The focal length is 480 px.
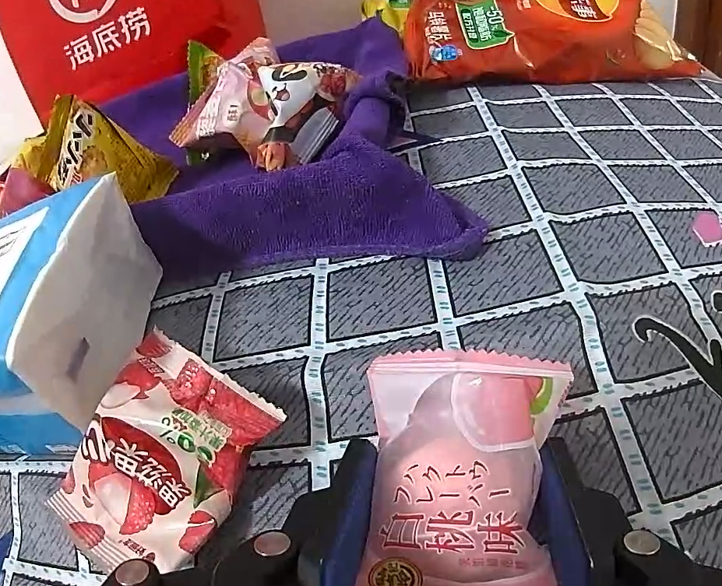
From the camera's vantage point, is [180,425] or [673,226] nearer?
[180,425]

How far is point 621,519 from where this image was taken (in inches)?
2.76

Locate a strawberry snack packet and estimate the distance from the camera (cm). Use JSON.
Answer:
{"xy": [166, 464], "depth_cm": 11.8}

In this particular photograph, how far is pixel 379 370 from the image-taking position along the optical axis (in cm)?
11.2

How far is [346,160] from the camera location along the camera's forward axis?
0.544 ft

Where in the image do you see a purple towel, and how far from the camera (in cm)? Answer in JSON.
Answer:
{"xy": [310, 207], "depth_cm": 17.4}

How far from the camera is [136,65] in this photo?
35.0cm

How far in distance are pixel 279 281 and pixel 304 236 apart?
0.062ft

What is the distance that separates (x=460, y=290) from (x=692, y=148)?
0.526 ft

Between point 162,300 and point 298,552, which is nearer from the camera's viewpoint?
point 298,552

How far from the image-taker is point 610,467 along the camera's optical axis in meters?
0.102

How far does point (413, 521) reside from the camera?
92mm

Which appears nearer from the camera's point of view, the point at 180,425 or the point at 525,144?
the point at 180,425

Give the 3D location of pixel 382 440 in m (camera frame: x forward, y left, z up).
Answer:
(0.104, -0.004, -0.033)

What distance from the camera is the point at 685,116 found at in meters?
0.223

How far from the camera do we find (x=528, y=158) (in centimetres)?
20.5

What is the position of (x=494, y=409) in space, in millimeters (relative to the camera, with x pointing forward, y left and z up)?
(98, -28, -25)

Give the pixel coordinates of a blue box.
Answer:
(6, 308)

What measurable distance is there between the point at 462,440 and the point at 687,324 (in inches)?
3.46

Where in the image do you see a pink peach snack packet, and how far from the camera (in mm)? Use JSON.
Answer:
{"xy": [462, 495], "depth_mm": 91}

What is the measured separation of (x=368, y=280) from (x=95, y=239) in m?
0.102
